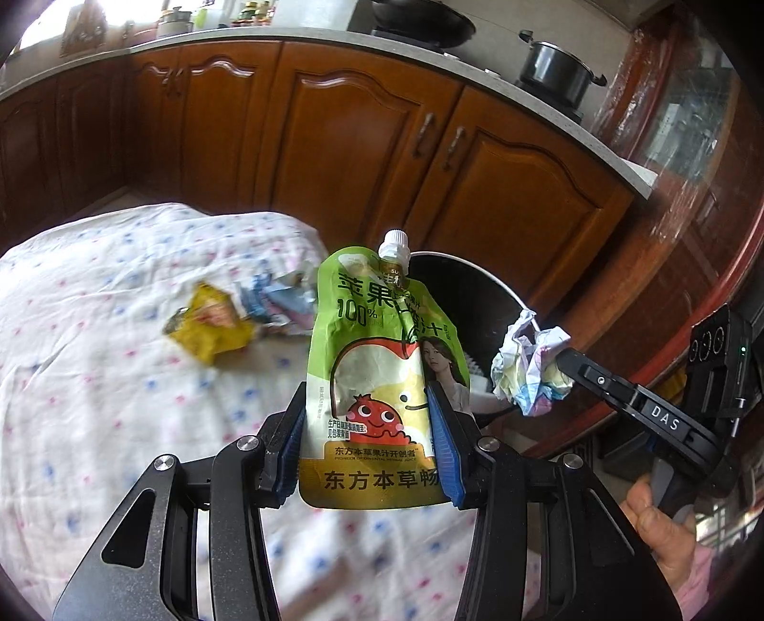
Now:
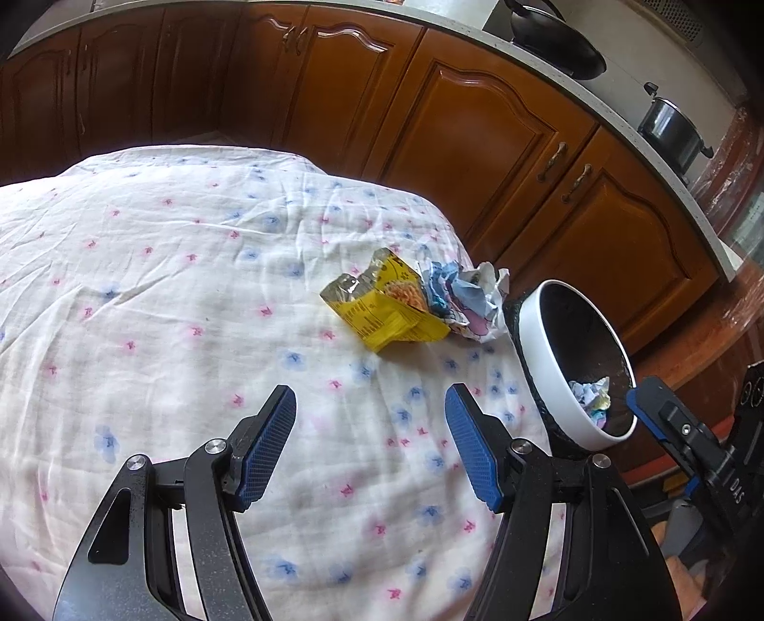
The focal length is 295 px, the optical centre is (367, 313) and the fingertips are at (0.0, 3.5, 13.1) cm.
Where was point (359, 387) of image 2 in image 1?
[200, 397]
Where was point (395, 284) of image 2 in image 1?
[201, 309]
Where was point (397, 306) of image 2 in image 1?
[201, 327]
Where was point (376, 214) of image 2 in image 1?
[220, 245]
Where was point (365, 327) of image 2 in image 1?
[192, 349]
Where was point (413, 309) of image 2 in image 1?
[213, 326]
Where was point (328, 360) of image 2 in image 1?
[176, 380]
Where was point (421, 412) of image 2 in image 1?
[255, 410]
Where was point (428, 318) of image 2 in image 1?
[227, 330]
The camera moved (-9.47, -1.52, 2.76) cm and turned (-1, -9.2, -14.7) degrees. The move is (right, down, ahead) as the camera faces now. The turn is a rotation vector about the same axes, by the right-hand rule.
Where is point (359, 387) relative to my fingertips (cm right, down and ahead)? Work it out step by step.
In image 1: (200, 397)
Lens distortion: too large to triangulate
Depth: about 16.9 cm
Right of the camera = (x - centre x) * depth / focal length = (359 - 367) * 16.9 / 295 = -0.5 cm
Down from the camera = (y - centre y) * depth / focal length = (387 - 313) * 16.9 / 295 = 4.2 cm
From the fingertips = (right, down, depth) - fingertips = (-0.5, 4.2, 16.9) - (0.0, 3.5, 13.1) = (-0.5, 0.7, 3.8) cm
Between the fingers? no
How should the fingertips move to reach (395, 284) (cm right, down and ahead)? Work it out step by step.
In image 1: (201, 309)
Lens distortion: too large to triangulate
Depth: about 17.1 cm
Right of the camera = (x - centre x) * depth / focal length = (395 - 367) * 17.1 / 295 = 1.6 cm
Down from the camera = (y - centre y) * depth / focal length = (284 - 313) * 17.1 / 295 = -1.7 cm
From the fingertips = (right, down, depth) - fingertips = (1.6, -1.7, 17.1) - (0.0, 3.5, 13.1) = (1.6, -5.2, 4.0) cm
Between the fingers? no
